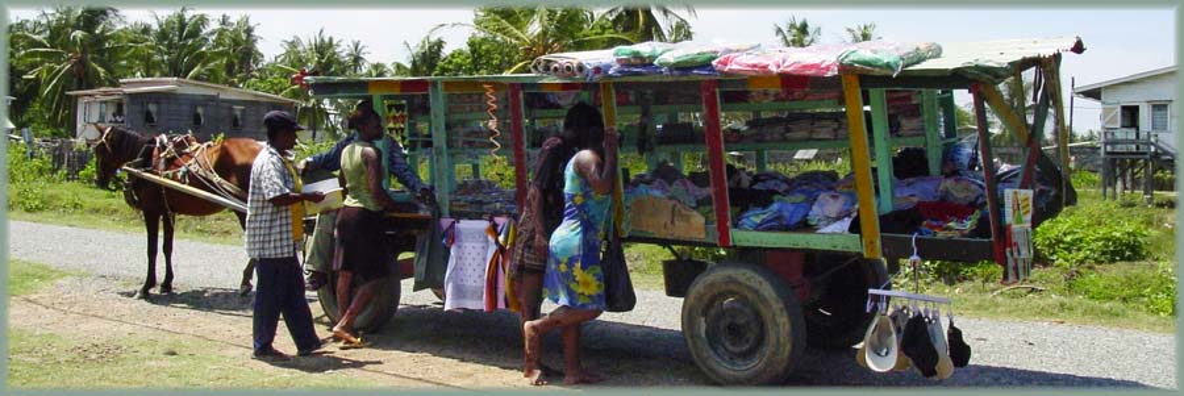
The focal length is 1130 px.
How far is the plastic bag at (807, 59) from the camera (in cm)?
591.0
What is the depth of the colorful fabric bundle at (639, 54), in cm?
652.3
